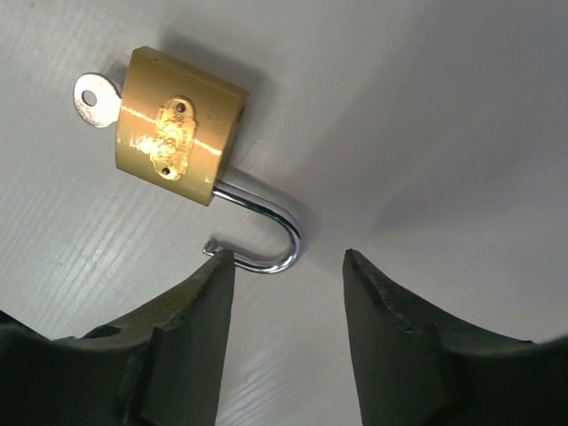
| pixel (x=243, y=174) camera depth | 15.8 centimeters. |
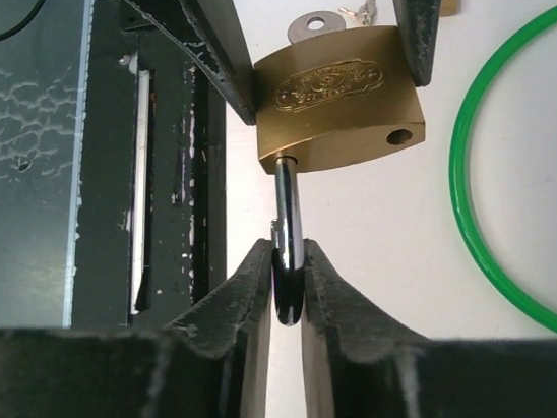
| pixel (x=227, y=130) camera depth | 40.1 centimeters. |
